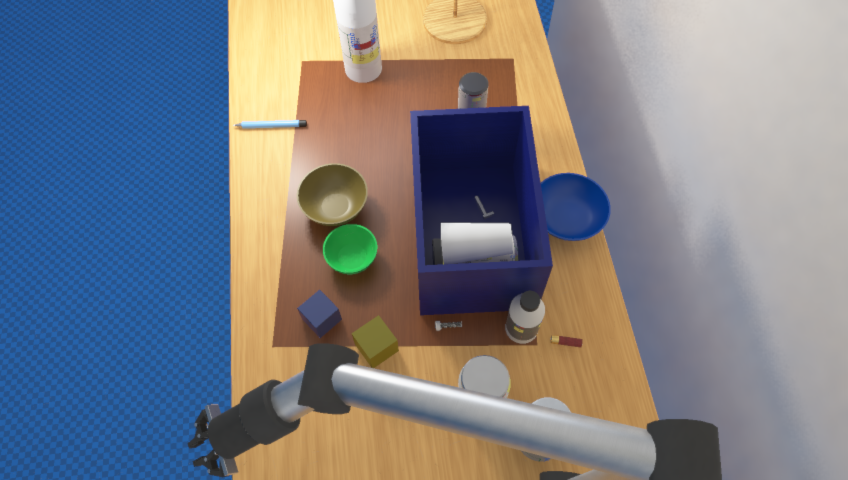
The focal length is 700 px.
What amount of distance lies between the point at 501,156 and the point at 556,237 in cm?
18.8

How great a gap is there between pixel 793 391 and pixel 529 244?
0.463 meters

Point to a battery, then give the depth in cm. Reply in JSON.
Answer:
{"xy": [566, 341], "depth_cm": 113.8}

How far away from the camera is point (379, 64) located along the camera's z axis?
1403 mm

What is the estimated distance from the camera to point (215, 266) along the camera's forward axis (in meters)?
2.114

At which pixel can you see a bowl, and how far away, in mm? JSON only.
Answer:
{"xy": [350, 249], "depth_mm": 1233}

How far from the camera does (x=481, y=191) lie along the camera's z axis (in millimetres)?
1287

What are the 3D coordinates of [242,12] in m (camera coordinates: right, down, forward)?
(-0.395, -0.495, 1.512)

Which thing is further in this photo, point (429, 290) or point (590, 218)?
point (590, 218)

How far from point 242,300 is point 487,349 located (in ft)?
1.398

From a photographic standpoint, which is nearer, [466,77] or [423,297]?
[423,297]

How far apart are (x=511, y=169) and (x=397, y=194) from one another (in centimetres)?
22.0

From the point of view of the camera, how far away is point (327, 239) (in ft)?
3.962

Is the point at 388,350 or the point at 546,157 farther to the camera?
the point at 546,157

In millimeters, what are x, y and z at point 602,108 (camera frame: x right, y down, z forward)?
(458, -338, 1786)

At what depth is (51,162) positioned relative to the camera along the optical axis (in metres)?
2.302

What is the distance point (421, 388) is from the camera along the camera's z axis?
75.3cm

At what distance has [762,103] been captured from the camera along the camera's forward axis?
1056 millimetres

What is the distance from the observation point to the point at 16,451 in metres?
1.864
